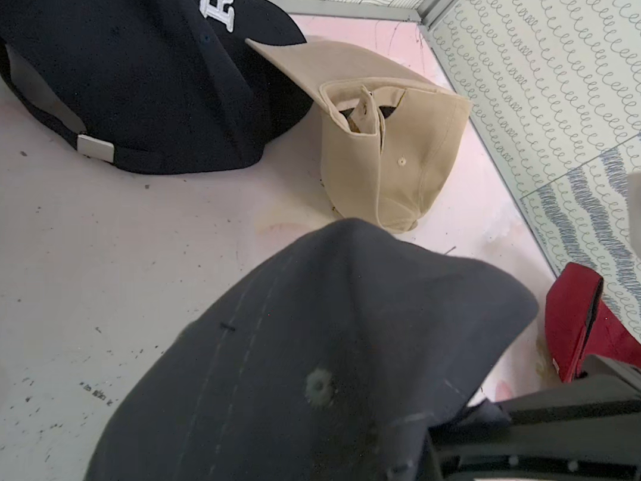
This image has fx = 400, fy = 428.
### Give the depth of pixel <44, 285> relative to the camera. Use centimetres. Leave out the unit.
26.5

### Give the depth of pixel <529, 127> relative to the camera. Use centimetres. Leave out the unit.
59.5

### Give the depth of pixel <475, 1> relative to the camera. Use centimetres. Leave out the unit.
60.1

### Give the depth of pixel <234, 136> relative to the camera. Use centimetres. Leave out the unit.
31.4

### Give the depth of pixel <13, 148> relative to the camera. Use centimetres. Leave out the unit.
28.0

